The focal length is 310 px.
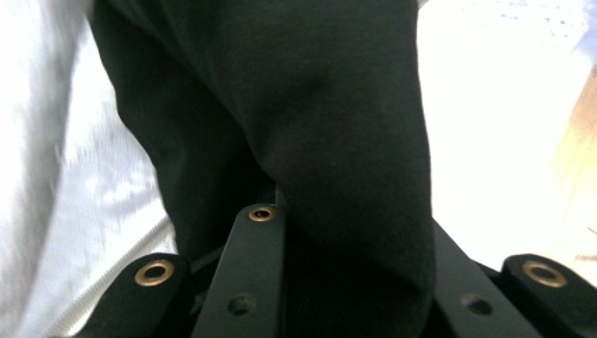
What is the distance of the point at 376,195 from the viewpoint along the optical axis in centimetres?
6.1

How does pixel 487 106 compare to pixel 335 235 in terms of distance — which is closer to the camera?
pixel 335 235

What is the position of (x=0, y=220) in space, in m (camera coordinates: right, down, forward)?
(-0.117, 0.020, 0.120)

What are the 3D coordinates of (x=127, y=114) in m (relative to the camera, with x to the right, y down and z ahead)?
(-0.067, -0.021, 0.119)

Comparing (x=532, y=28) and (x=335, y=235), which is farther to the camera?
(x=532, y=28)

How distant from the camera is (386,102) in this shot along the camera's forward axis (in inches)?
2.40

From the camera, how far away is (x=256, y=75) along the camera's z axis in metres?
0.068

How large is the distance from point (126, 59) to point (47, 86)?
4.9 centimetres

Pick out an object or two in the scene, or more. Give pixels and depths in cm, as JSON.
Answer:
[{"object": "dark fabric", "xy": [303, 141], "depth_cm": 6.7}]

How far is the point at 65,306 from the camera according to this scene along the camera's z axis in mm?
116

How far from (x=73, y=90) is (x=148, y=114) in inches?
1.80

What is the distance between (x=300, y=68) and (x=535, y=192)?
0.170 m

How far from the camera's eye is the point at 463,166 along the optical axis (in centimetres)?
14.8

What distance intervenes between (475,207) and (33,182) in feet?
0.637

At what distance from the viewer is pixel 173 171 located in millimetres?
125

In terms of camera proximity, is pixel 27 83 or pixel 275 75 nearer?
pixel 275 75

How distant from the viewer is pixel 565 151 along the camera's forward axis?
17.5 centimetres

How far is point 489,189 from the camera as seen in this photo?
14.8 cm
